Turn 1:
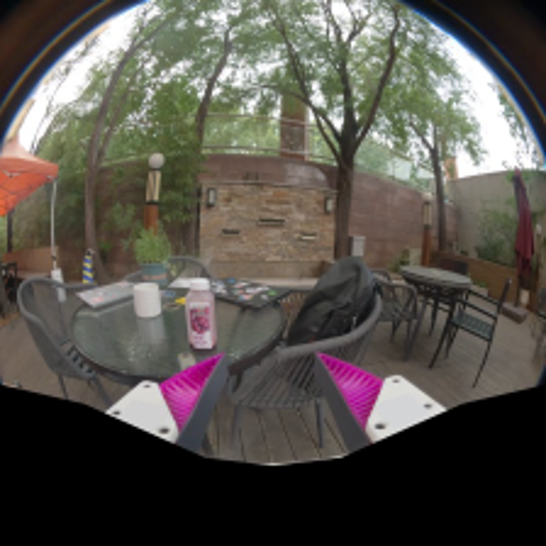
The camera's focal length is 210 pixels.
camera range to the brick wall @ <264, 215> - 3.6 metres.
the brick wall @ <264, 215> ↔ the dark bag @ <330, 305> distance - 3.1 metres.
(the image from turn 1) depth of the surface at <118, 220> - 2.7 metres.
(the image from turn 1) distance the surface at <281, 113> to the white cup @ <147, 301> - 4.0 metres.
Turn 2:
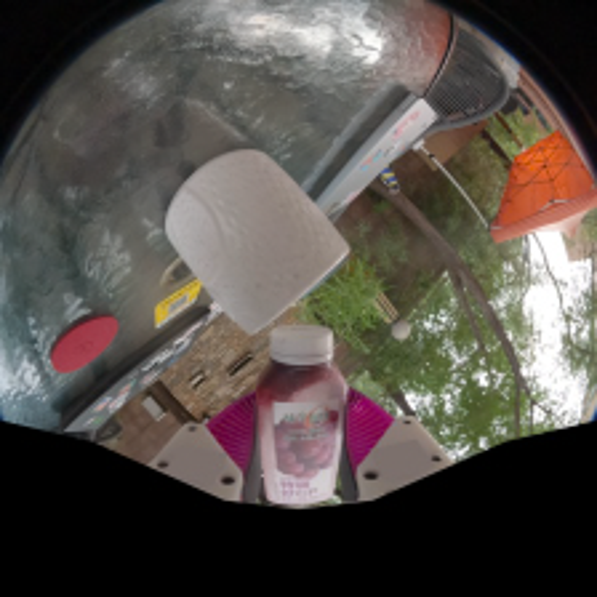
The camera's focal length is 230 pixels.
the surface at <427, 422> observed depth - 2.8 metres.
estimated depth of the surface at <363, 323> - 0.5 metres.
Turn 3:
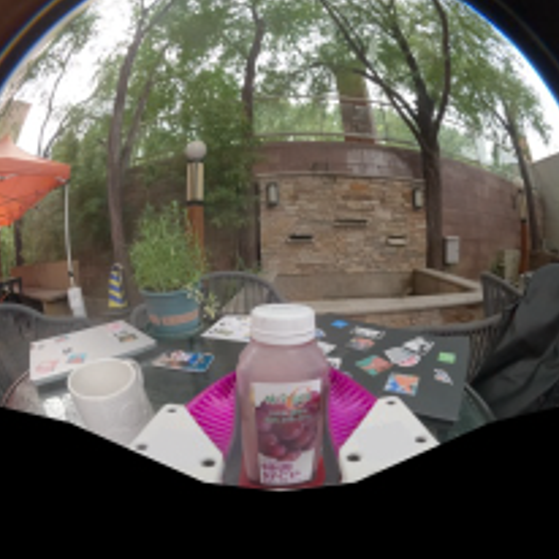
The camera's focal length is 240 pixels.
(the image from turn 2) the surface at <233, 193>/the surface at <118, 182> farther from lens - The surface at <233, 193>.
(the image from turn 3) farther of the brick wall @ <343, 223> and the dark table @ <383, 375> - The brick wall.
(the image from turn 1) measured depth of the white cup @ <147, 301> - 0.6 metres.
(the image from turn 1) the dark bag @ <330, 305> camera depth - 0.7 metres.
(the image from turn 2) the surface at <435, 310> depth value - 2.8 metres.
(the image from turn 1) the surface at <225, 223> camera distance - 3.4 metres.
